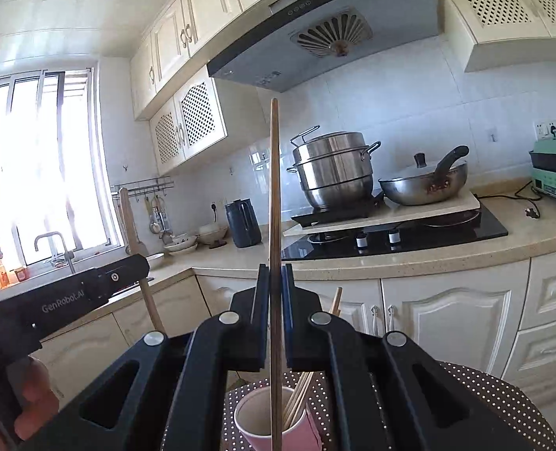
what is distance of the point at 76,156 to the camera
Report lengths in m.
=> 1.132
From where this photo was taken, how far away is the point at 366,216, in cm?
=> 72.7
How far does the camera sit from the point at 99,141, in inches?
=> 47.5
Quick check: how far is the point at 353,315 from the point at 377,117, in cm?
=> 83.9
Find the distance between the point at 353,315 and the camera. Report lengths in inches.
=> 25.4
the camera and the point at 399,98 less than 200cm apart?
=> Yep
